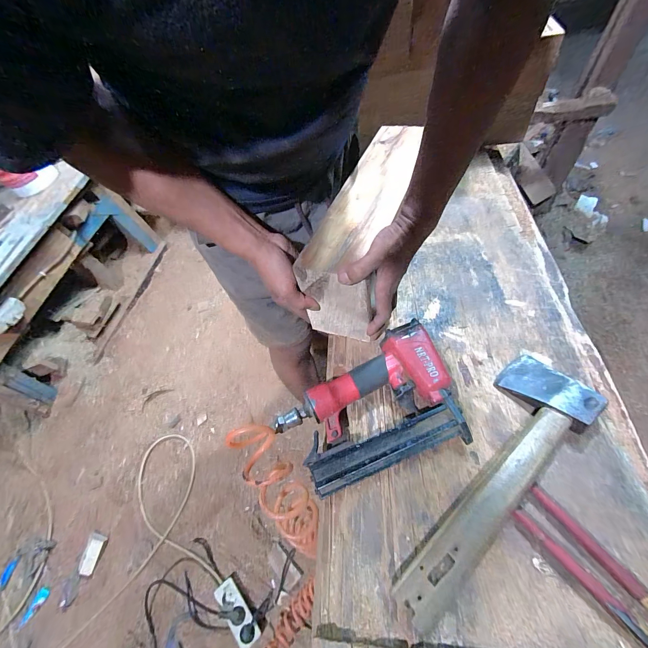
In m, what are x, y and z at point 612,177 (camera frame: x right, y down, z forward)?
(1.605, -0.813, 1.707)

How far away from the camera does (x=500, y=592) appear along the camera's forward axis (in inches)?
12.58

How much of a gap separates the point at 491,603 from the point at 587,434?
232 mm

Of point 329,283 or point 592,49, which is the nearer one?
point 329,283

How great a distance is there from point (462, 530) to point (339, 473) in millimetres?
142

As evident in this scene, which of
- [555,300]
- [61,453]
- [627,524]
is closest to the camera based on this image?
[627,524]

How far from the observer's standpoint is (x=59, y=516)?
1.091 m

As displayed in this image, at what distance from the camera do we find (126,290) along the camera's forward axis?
1.467 meters

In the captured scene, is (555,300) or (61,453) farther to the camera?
(61,453)

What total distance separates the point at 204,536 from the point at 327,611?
0.815 meters

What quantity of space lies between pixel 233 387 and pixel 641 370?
1.619 meters

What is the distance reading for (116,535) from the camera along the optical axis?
1019 millimetres

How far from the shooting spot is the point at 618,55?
1009 mm

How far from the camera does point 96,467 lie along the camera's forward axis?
3.796 ft

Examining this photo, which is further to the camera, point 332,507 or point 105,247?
point 105,247

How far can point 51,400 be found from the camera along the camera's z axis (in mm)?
1225

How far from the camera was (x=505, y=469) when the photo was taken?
0.356 meters

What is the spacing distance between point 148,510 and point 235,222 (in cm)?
109.7

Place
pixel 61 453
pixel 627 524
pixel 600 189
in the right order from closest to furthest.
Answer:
pixel 627 524, pixel 61 453, pixel 600 189

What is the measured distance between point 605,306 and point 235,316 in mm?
1664

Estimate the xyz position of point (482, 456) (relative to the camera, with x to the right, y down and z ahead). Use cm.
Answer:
(20.2, 16.8, 39.1)

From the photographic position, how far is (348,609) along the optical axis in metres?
0.323

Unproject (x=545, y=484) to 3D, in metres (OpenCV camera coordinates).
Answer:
(0.263, 0.191, 0.366)
